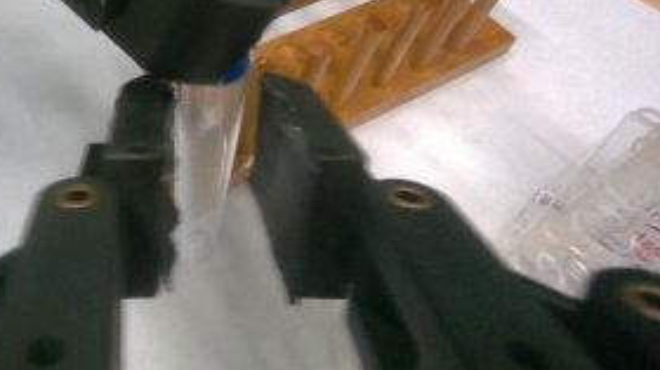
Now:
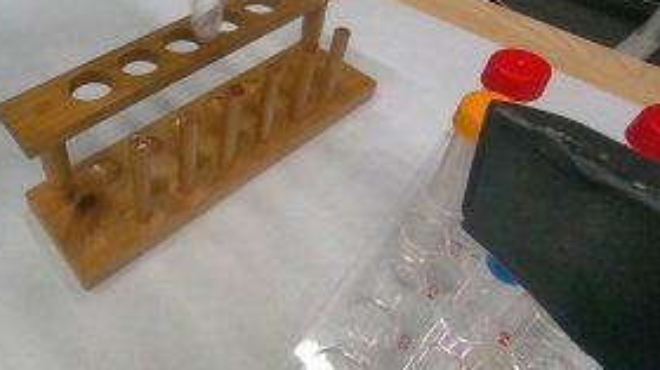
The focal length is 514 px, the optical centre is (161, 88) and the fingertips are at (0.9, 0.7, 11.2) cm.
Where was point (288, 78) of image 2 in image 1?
[429, 19]
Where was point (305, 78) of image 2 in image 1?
[447, 22]
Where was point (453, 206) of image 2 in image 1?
[644, 202]
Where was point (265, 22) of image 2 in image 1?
out of view
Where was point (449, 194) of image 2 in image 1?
[645, 188]
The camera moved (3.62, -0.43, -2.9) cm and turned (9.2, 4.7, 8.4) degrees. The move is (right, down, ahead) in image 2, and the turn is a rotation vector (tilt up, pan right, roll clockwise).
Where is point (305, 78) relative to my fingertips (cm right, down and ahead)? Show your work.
Match in image 1: (447, 22)
Lens distortion: small
Without the rotation = (447, 22) rotated by (-9.2, -4.7, -8.4) degrees = (385, 70)
Disparity in x = 385 - 305 = 80 px
Pixels from centre = 385 - 161 = 224 px
Depth = (focal length * move right - pixels from centre * move ahead) / disparity = (514 * 3.62 - 224 * (-2.9)) / 80 = (1860.68 - (-649.6)) / 80 = 2510.28 / 80 = 31.4 cm
Right of the camera = (x - centre x) * depth / focal length = (305 - 161) * 31.4 / 514 = 8.8 cm
Down from the camera = (y - centre y) * depth / focal length = (78 - 88) * 31.4 / 514 = -0.6 cm
Offset = (right, down, depth) - fingertips = (8.8, -0.6, 31.4) - (0.9, 0.7, 11.2) = (7.9, -1.3, 20.2) cm
Between the fingers? no
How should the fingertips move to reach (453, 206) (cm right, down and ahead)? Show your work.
Match in image 1: (644, 202)
Lens distortion: small
Without the rotation = (644, 202) rotated by (-9.2, -4.7, -8.4) degrees = (602, 213)
Disparity in x = 602 - 453 = 149 px
Pixels from centre = 602 - 161 = 441 px
Depth = (focal length * move right - pixels from centre * move ahead) / disparity = (514 * 3.62 - 441 * (-2.9)) / 149 = (1860.68 - (-1278.9)) / 149 = 3139.58 / 149 = 21.1 cm
Right of the camera = (x - centre x) * depth / focal length = (453 - 161) * 21.1 / 514 = 12.0 cm
Down from the camera = (y - centre y) * depth / focal length = (206 - 88) * 21.1 / 514 = 4.8 cm
Offset = (right, down, depth) - fingertips = (12.0, 4.8, 21.1) - (0.9, 0.7, 11.2) = (11.1, 4.1, 9.9) cm
Between the fingers? no
